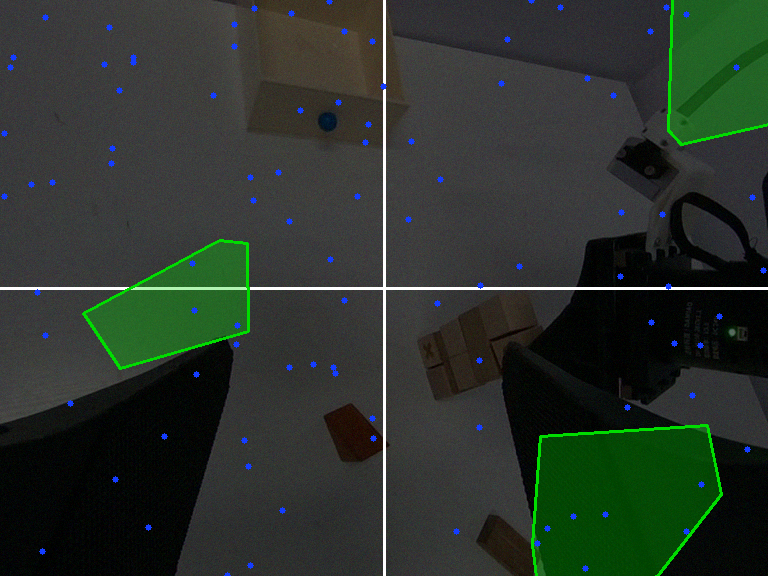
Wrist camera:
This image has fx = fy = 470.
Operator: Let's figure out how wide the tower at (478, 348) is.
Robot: 6.0 cm
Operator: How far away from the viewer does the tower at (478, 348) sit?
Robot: 39.1 cm
